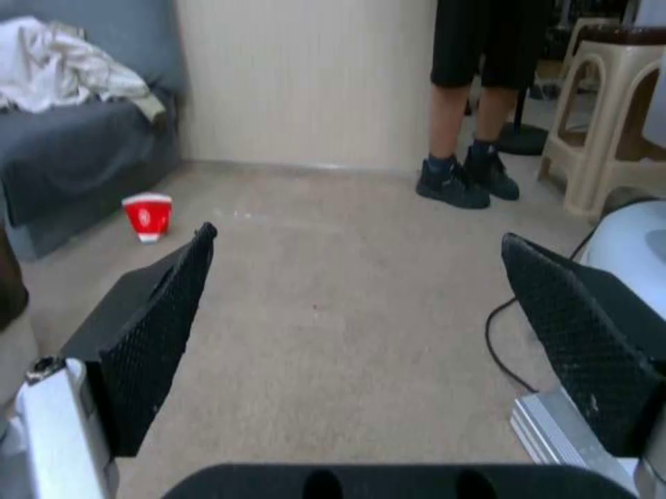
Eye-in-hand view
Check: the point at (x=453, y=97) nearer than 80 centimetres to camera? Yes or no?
No.
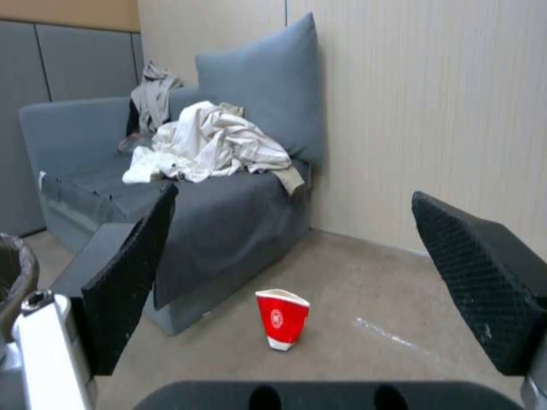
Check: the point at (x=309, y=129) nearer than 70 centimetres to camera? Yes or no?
No.
